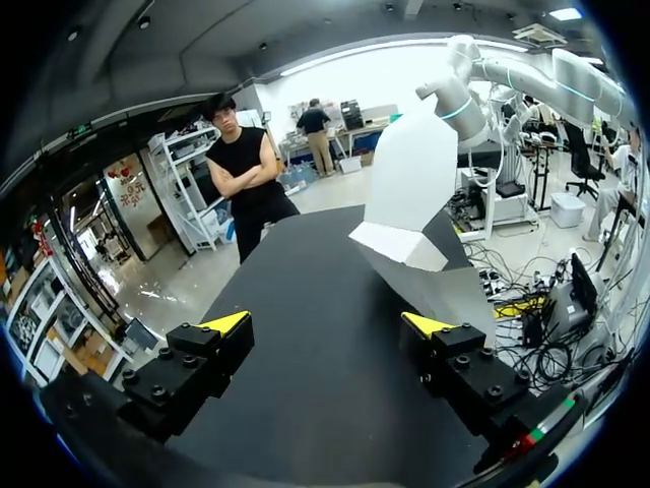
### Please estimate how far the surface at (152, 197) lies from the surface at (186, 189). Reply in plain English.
My estimate is 94cm.

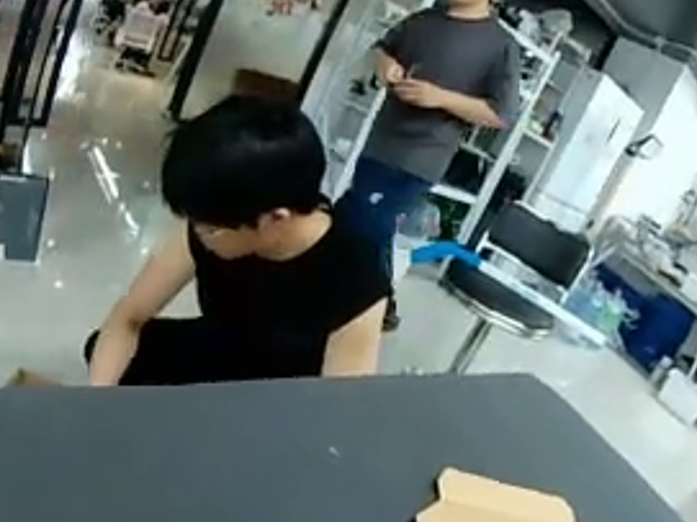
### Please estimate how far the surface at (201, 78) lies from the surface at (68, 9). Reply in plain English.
My estimate is 133cm.

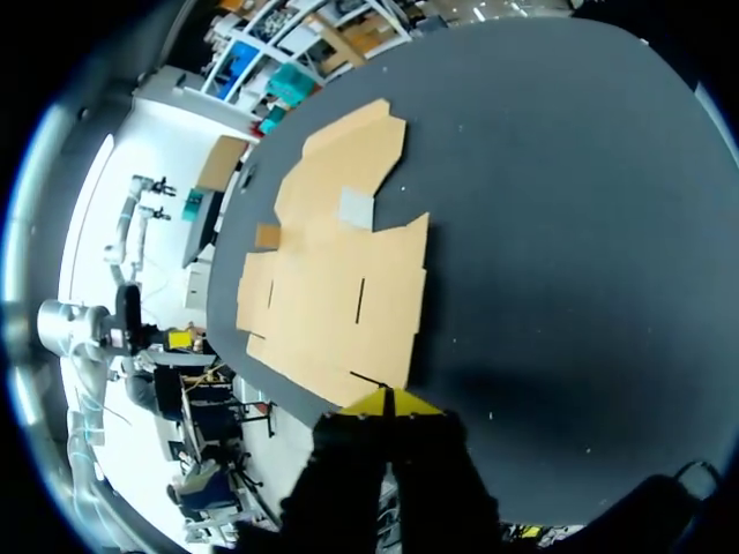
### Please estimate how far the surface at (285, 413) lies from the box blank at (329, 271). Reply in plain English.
My estimate is 182cm.

